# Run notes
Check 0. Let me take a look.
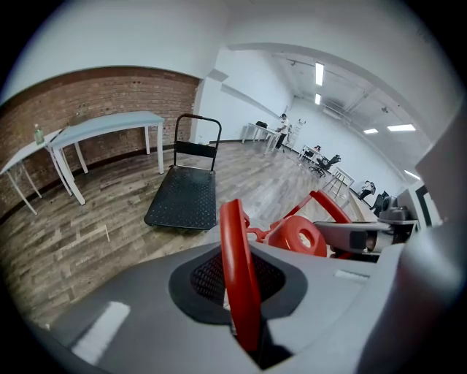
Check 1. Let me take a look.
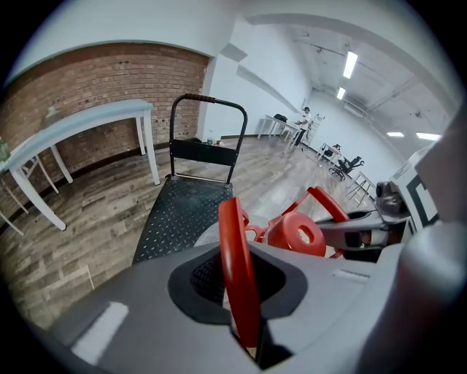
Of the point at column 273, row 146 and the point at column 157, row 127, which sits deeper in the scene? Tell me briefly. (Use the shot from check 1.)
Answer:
The point at column 273, row 146.
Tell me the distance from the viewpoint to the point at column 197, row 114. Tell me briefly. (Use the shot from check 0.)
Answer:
1.8 meters, roughly.
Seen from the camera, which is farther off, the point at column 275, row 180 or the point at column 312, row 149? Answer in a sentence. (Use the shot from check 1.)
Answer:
The point at column 312, row 149 is deeper.
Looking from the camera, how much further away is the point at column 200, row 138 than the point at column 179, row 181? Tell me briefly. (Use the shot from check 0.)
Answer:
Around 1.0 meters deeper.
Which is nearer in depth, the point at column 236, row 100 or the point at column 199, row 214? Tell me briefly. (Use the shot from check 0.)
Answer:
Closer: the point at column 199, row 214
